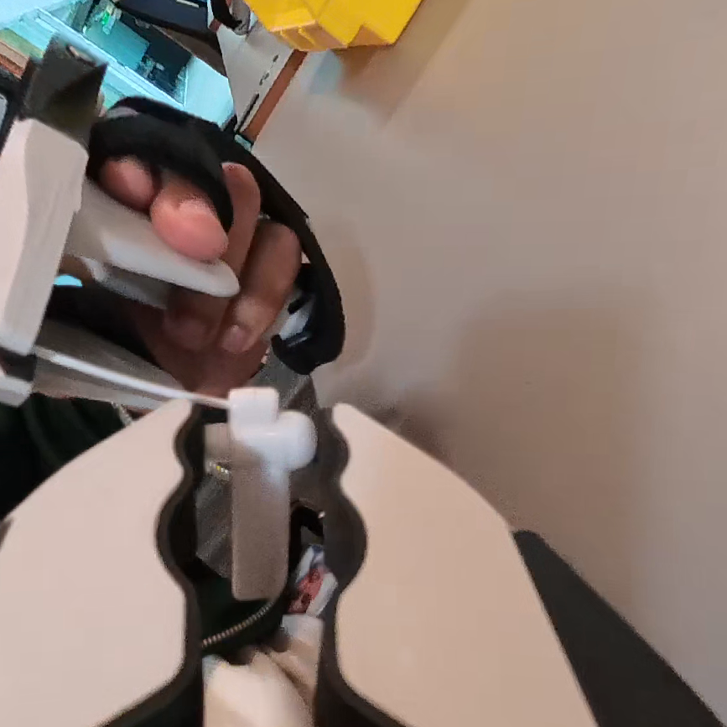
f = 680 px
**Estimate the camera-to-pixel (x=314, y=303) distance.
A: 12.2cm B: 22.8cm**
B

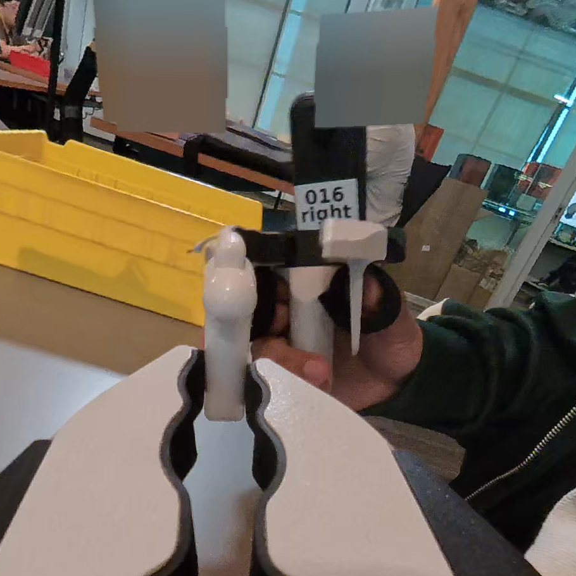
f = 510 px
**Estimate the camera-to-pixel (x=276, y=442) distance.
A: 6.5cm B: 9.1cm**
B

